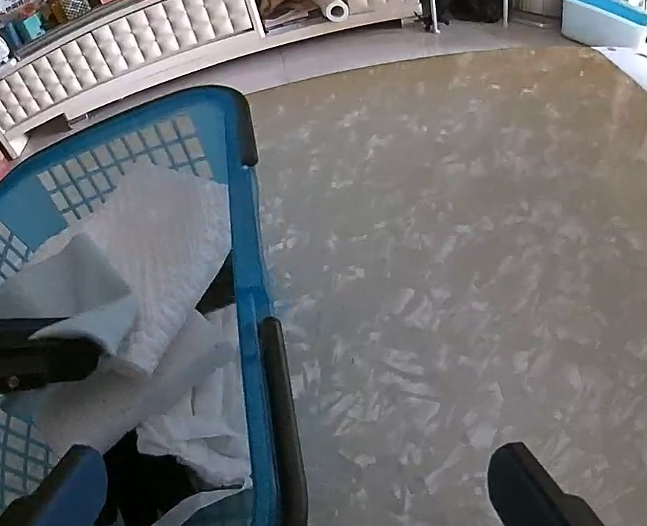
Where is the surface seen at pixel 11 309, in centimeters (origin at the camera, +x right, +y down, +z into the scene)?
(-14.6, 1.8, 17.7)

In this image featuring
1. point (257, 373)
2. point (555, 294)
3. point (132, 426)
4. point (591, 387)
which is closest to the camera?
point (257, 373)

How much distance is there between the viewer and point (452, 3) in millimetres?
1445

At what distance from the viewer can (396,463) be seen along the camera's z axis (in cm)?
23.3

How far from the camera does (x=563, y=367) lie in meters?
0.252

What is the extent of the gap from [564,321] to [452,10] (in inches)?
62.05

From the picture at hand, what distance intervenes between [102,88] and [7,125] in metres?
0.433

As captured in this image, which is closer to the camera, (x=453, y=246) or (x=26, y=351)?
(x=26, y=351)

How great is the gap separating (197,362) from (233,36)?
149.2cm

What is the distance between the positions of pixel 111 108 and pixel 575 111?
1.548 metres

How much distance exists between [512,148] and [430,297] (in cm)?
18.3

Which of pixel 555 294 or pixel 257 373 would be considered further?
pixel 555 294

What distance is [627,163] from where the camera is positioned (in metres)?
0.354

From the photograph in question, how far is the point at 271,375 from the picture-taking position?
13.9 centimetres

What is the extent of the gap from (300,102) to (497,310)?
0.314 meters

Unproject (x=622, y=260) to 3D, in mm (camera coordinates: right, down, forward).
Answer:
(225, -8, 291)

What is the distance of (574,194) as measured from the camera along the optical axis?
33.8 centimetres

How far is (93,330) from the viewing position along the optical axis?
0.160 metres

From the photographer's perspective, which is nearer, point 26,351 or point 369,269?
point 26,351

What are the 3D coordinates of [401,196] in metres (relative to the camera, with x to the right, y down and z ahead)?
(0.063, -0.054, 0.363)

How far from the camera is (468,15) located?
1.459 m

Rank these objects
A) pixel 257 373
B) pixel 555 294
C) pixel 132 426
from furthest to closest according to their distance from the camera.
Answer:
pixel 555 294 → pixel 132 426 → pixel 257 373

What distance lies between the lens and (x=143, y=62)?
55.17 inches
